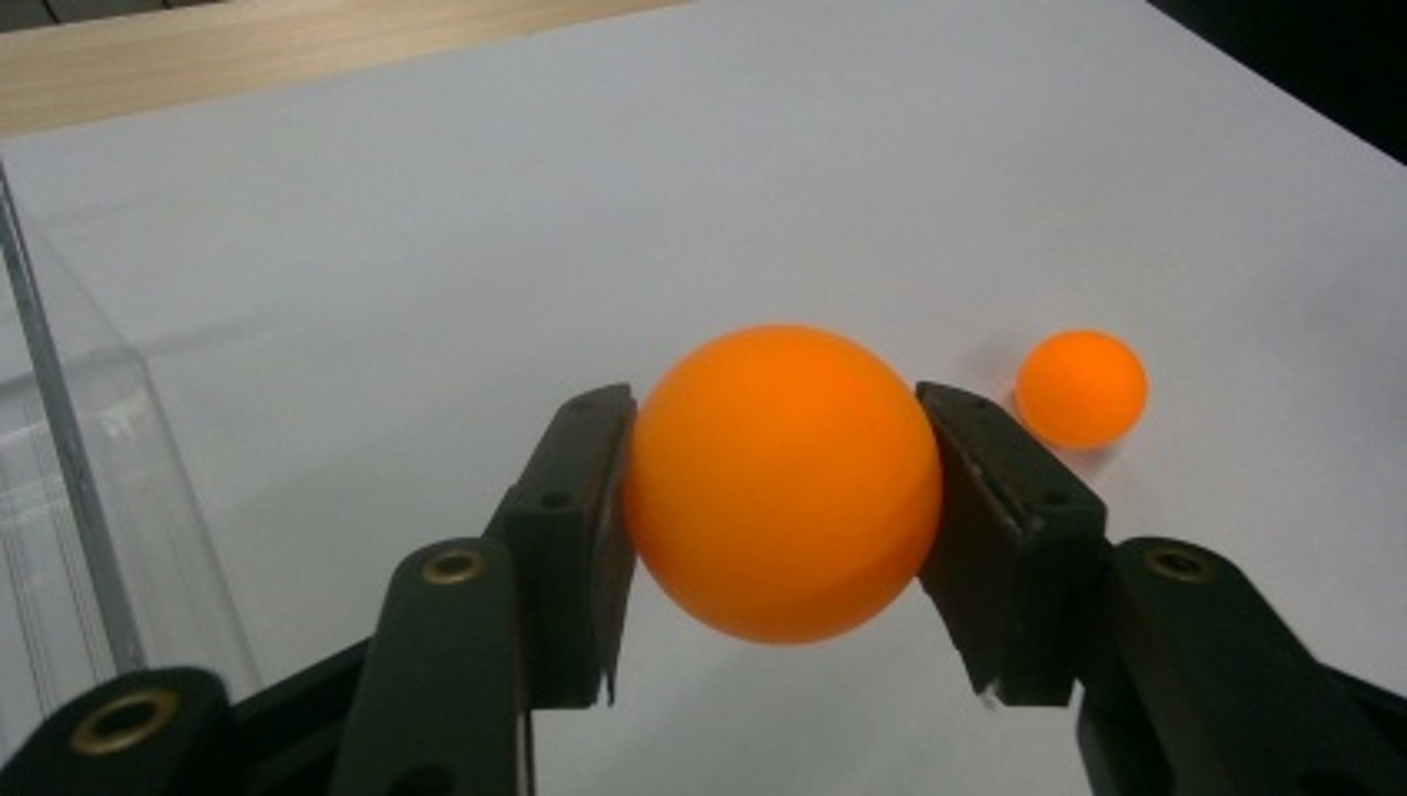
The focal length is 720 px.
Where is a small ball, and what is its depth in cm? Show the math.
Position in the image: (1083, 389)
Endpoints: (1046, 338), (1114, 441)
Size in pixels = sqrt((1114 - 1046)^2 + (441 - 338)^2) = 123 px
Real size ≈ 3.9 cm
Distance = focal length * real size / size in pixels = 720 * 3.9 / 123 = 22.8 cm
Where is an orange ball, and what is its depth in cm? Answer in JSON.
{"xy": [781, 485], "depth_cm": 6.9}
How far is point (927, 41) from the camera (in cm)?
39.2
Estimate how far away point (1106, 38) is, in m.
0.432
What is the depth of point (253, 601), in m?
0.182
